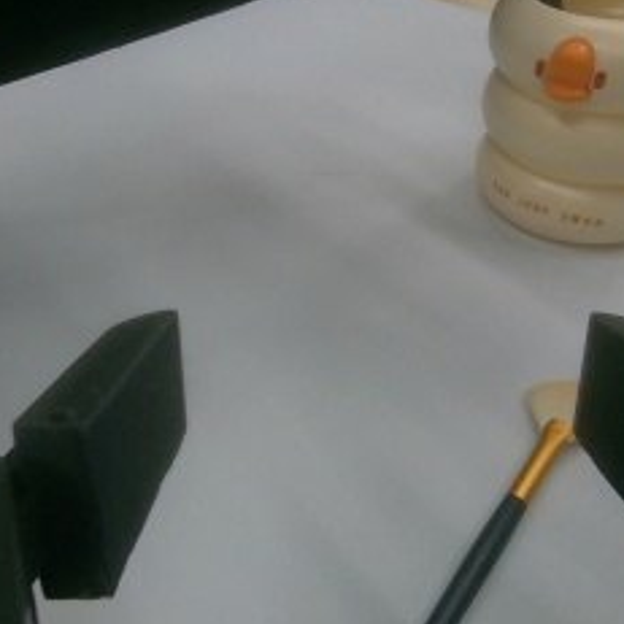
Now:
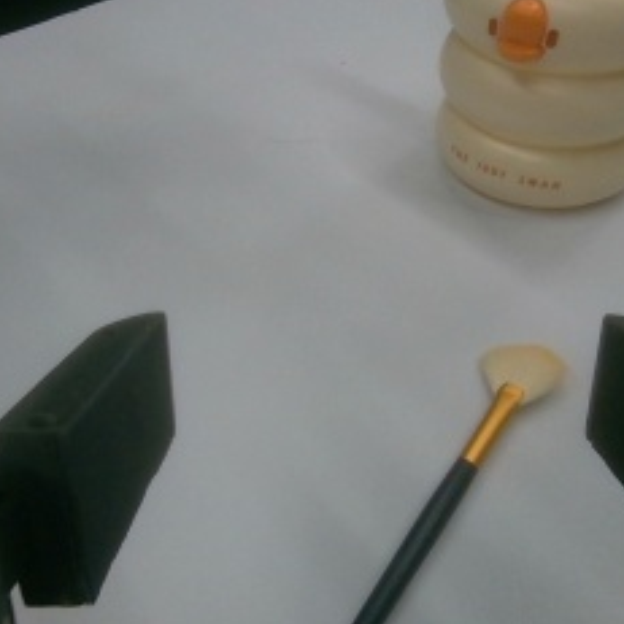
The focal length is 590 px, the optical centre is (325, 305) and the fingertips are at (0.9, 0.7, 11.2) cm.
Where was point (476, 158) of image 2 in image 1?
[518, 194]
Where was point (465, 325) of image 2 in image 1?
[509, 360]
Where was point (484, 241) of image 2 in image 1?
[526, 276]
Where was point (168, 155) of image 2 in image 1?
[210, 184]
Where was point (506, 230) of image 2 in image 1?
[548, 266]
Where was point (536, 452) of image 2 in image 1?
[584, 489]
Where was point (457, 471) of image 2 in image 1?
[507, 506]
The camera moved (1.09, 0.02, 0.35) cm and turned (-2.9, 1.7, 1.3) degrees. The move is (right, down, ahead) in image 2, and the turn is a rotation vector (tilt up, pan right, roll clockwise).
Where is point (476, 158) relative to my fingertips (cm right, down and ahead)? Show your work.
Match in image 1: (518, 194)
Lens distortion: small
With the camera's turn undone = (518, 194) rotated by (2.9, -1.7, -1.3) degrees = (498, 160)
Parallax in x = 498 - 476 = 22 px
Pixels from centre = 498 - 325 = 173 px
Depth = (focal length · move right - pixels from centre · move ahead) / parallax = (590 · 1.09 - 173 · 0.35) / 22 = (643.1 - 60.55) / 22 = 582.55 / 22 = 26.5 cm
Right of the camera = (x - centre x) · depth / focal length = (476 - 325) · 26.5 / 590 = 6.8 cm
Down from the camera = (y - centre y) · depth / focal length = (158 - 305) · 26.5 / 590 = -6.6 cm
From the fingertips = (right, down, depth) - fingertips = (6.8, -6.6, 26.5) - (0.9, 0.7, 11.2) = (5.9, -7.3, 15.3) cm
Between the fingers? no
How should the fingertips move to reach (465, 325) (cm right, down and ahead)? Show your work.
Match in image 1: (509, 360)
Lens distortion: small
With the camera's turn undone = (509, 360) rotated by (2.9, -1.7, -1.3) degrees = (490, 326)
Parallax in x = 490 - 465 = 25 px
Pixels from centre = 490 - 325 = 165 px
Depth = (focal length · move right - pixels from centre · move ahead) / parallax = (590 · 1.09 - 165 · 0.35) / 25 = (643.1 - 57.75) / 25 = 585.35 / 25 = 23.4 cm
Right of the camera = (x - centre x) · depth / focal length = (465 - 325) · 23.4 / 590 = 5.6 cm
Down from the camera = (y - centre y) · depth / focal length = (325 - 305) · 23.4 / 590 = 0.8 cm
From the fingertips = (right, down, depth) - fingertips = (5.6, 0.8, 23.4) - (0.9, 0.7, 11.2) = (4.7, 0.1, 12.2) cm
Between the fingers? no
